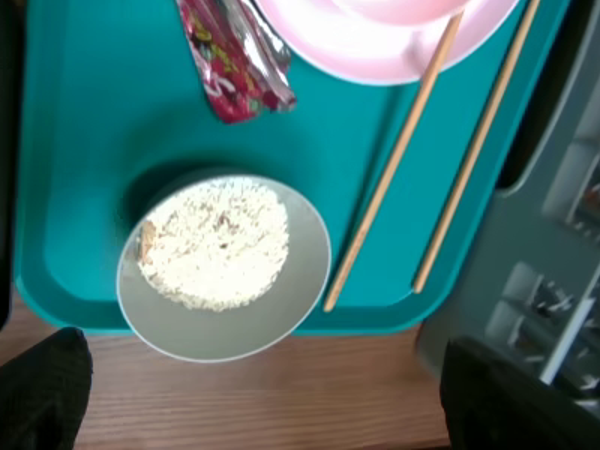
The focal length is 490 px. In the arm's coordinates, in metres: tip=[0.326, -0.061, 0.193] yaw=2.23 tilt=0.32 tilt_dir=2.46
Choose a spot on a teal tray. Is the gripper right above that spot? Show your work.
Teal tray: pixel (122, 128)
Going straight down, the gripper lands at: (159, 113)
Gap right in the image: about -0.021 m
Gap up in the image: about -0.007 m
Image right, in the arm's axes = (cos(yaw), sin(yaw)) = (cos(2.23), sin(2.23)) = (-0.612, 0.790)
Image up, in the arm's axes = (-sin(yaw), cos(yaw)) = (-0.790, -0.612)
Move = gap right * image right + gap up * image up = -0.021 * (-0.612, 0.790) + (-0.007) * (-0.790, -0.612) = (0.018, -0.012) m
Target = tip + move = (0.326, -0.061) + (0.018, -0.012) = (0.344, -0.073) m
Distance to move = sqrt(0.018^2 + (-0.012)^2) = 0.022 m
Lined up (within 0.02 m)? 0.022 >= 0.02, so no
